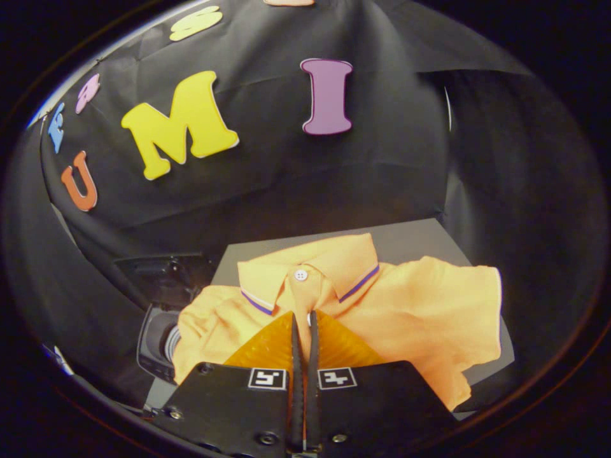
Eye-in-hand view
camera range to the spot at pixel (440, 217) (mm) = 584
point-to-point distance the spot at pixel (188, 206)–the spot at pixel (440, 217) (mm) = 857
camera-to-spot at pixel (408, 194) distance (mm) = 582
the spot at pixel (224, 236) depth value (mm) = 722
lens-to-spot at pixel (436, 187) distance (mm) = 534
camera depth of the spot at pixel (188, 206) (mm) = 619
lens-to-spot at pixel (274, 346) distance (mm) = 95
